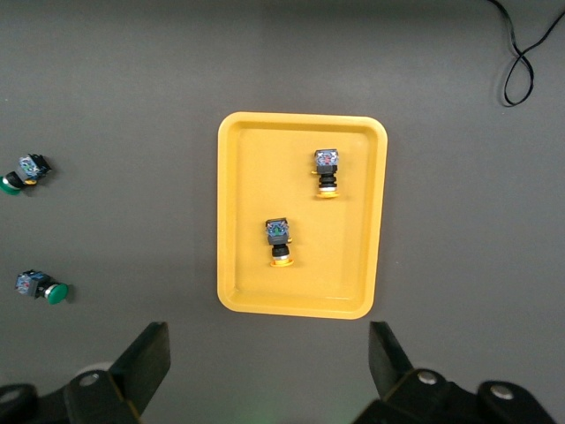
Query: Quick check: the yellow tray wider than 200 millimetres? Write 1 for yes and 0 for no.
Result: 1
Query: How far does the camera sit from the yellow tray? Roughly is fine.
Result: It's about 582 millimetres away.
